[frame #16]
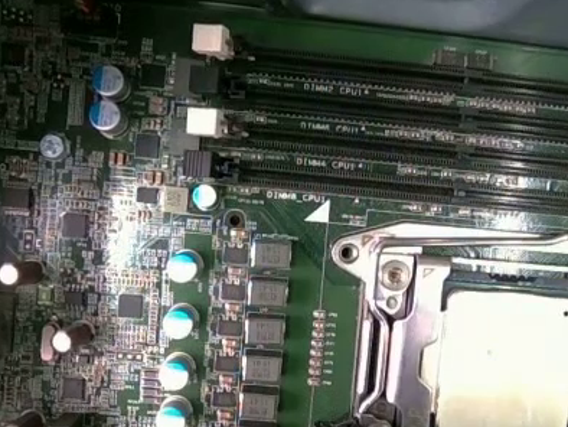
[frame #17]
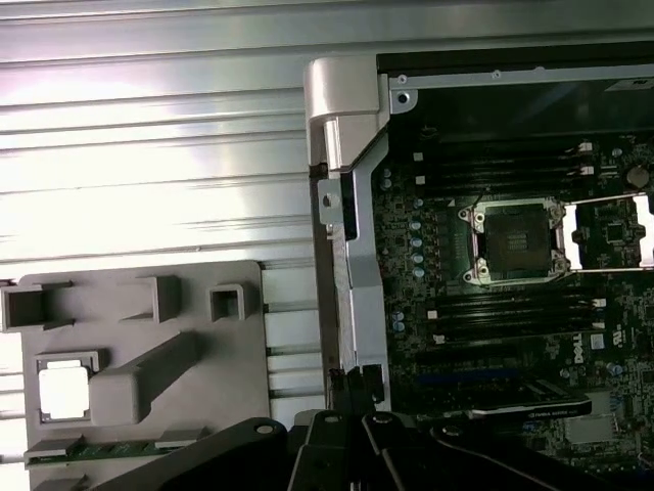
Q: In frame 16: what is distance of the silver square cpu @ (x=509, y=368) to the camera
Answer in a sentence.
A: From the lens, the silver square cpu @ (x=509, y=368) is about 0.154m away.
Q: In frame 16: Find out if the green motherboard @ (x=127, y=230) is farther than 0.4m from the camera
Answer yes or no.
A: No
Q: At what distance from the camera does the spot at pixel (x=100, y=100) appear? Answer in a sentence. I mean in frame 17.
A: Looking through the camera, the spot at pixel (x=100, y=100) is about 0.371m away.
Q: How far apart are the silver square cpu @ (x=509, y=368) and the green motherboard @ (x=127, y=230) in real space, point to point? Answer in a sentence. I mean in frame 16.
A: Measured in 3D, the distance from the silver square cpu @ (x=509, y=368) to the green motherboard @ (x=127, y=230) is 0.114m.
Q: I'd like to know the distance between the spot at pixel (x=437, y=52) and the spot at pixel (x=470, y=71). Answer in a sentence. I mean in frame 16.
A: The spot at pixel (x=437, y=52) and the spot at pixel (x=470, y=71) sit about 0.011m from each other.
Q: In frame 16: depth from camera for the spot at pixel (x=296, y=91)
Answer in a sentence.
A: The image puts the spot at pixel (x=296, y=91) at a depth of 0.161m.
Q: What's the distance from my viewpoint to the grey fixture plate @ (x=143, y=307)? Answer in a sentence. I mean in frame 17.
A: The camera is separated from the grey fixture plate @ (x=143, y=307) by 0.363m.
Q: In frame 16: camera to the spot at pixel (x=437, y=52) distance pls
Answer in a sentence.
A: The spot at pixel (x=437, y=52) lies at roughly 0.161m from the camera.
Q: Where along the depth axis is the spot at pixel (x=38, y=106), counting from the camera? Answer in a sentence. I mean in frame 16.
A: Looking through the camera, the spot at pixel (x=38, y=106) is about 0.161m away.
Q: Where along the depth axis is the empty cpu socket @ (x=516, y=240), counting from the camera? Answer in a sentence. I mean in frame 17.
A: The empty cpu socket @ (x=516, y=240) has a depth from the camera of 0.358m.
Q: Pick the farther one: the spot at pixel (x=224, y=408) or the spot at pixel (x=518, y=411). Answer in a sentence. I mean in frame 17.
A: Comparing the spot at pixel (x=224, y=408) with the spot at pixel (x=518, y=411), the object at greater depth is the spot at pixel (x=224, y=408).
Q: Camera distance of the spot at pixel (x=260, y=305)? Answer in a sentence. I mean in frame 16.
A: The spot at pixel (x=260, y=305) appears at a camera distance of 0.158m.
